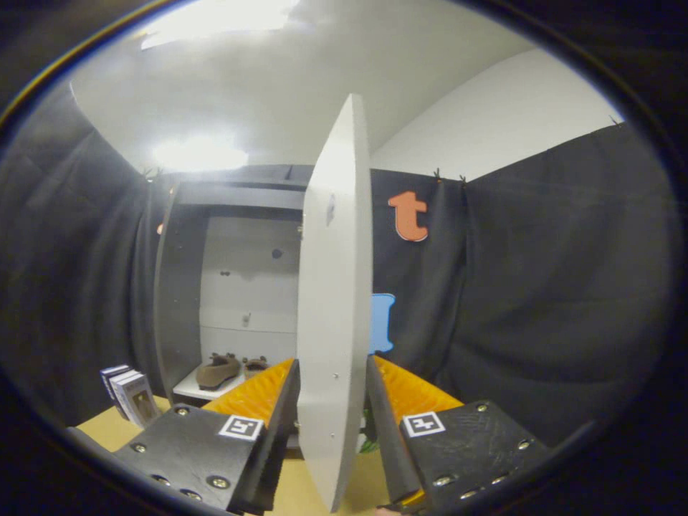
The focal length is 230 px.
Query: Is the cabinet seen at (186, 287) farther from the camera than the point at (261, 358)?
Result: no
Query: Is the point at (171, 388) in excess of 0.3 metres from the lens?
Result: yes
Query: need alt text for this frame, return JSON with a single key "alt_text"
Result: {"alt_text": "Fisheye view of a two-finger gripper at a tall white panel, with a grey cabinet holding brown shoes and black curtains behind"}
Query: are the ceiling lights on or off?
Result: on
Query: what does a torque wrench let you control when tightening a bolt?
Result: how much torque is applied
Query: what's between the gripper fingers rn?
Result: a flat white panel
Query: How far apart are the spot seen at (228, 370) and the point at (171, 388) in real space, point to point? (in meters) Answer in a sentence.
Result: They're about 0.190 metres apart.
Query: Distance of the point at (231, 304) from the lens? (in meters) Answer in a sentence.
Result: It's 0.708 metres away.
